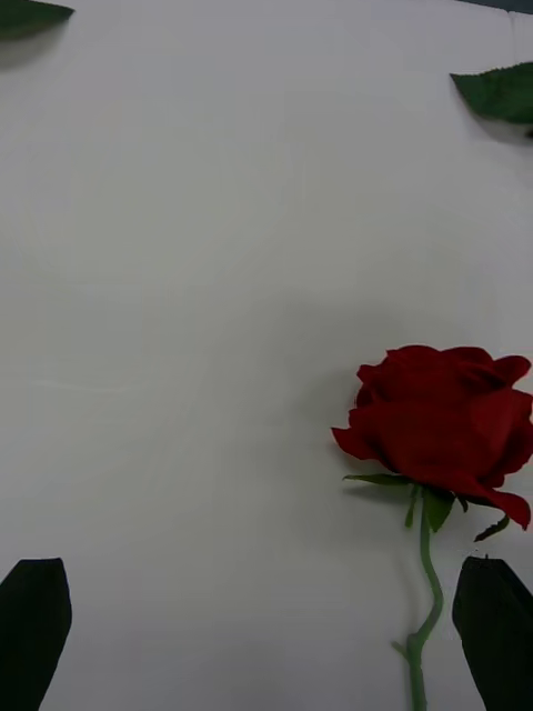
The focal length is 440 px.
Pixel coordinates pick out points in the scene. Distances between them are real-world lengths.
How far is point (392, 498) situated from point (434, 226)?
163 mm

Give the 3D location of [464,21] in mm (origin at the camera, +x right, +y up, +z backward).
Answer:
(141, 236, -304)

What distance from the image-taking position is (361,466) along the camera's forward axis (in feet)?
0.749

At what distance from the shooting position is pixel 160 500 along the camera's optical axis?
212mm

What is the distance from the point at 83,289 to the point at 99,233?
0.033 meters

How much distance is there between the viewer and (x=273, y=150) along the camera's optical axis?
0.262 m

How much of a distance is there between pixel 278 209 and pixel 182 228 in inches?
2.22

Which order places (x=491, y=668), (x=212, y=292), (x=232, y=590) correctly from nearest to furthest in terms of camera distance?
(x=491, y=668), (x=232, y=590), (x=212, y=292)

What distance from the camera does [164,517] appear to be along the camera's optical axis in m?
0.211

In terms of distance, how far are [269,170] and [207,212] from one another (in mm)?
47

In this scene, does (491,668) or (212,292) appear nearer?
(491,668)

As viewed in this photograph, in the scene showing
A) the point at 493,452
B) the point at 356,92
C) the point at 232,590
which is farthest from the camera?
the point at 356,92

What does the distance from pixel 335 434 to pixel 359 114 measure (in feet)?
0.669

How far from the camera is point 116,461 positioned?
21.3 cm

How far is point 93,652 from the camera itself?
0.640 feet

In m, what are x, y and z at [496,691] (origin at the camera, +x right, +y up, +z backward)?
(0.047, -0.068, -0.088)

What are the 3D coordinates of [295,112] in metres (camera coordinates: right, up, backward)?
(0.020, 0.151, -0.269)

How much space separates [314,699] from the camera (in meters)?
0.203

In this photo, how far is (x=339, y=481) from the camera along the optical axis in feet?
0.740

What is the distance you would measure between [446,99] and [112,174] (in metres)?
0.222

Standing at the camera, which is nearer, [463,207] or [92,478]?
[92,478]

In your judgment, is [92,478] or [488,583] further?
[92,478]

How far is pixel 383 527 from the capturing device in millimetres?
224
